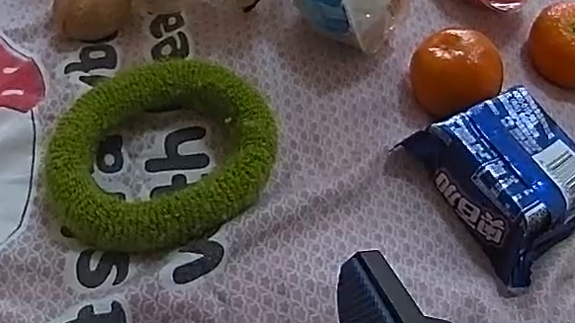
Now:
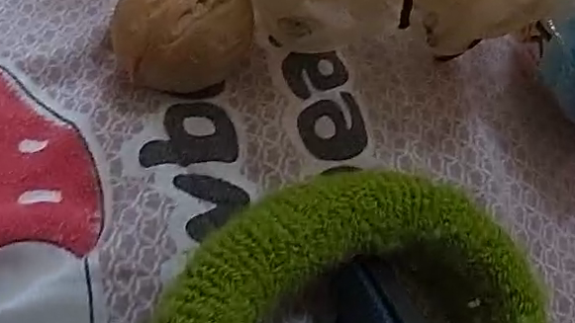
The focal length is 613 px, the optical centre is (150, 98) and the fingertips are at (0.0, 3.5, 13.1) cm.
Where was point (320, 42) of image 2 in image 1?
[171, 7]
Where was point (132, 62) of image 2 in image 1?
[61, 25]
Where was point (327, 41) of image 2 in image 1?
[175, 7]
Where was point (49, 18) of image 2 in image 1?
[24, 9]
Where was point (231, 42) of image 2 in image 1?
[112, 8]
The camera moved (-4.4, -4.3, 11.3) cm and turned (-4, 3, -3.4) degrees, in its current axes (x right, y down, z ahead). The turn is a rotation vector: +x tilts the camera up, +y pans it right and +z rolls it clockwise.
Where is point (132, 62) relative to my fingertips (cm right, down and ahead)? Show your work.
In image 1: (61, 25)
Lens distortion: small
Corrected for the turn = (61, 25) rotated by (4, -3, 3.4) degrees = (33, -26)
Shift in x = 33 − 132 = -99 px
Pixels from centre = 33 − 150 = -117 px
Depth = (focal length × move right − pixels from centre × move ahead) ÷ shift = (613 × (-4.4) − (-117) × 11.3) ÷ (-99) = (-2697.2 − (-1322.1)) ÷ (-99) = -1375.1 ÷ (-99) = 13.9 cm
Right of the camera = (x − centre x) × depth ÷ focal length = (132 − 150) × 13.9 ÷ 613 = -0.4 cm
Down from the camera = (y − centre y) × depth ÷ focal length = (62 − 98) × 13.9 ÷ 613 = -0.8 cm
From the fingertips = (right, down, depth) − fingertips = (-0.4, -0.8, 13.9) − (0.0, 3.5, 13.1) = (-0.4, -4.3, 0.8) cm
If I closed now, would that point be between the fingertips? no
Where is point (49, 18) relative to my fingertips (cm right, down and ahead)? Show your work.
In image 1: (24, 9)
Lens distortion: small
Corrected for the turn = (24, 9) rotated by (4, -3, 3.4) degrees = (-5, -45)
Shift in y = -45 − 18 = -63 px
Pixels from centre = -45 − 98 = -143 px
Depth = (focal length × move down − pixels from centre × move ahead) ÷ shift = (613 × (-4.3) − (-143) × 11.3) ÷ (-63) = (-2635.9 − (-1615.9)) ÷ (-63) = -1020 ÷ (-63) = 16.2 cm
Right of the camera = (x − centre x) × depth ÷ focal length = (49 − 150) × 16.2 ÷ 613 = -2.7 cm
Down from the camera = (y − centre y) × depth ÷ focal length = (18 − 98) × 16.2 ÷ 613 = -2.1 cm
From the fingertips = (right, down, depth) − fingertips = (-2.7, -2.1, 16.2) − (0.0, 3.5, 13.1) = (-2.7, -5.6, 3.1) cm
If I closed now, would that point be between the fingertips? no
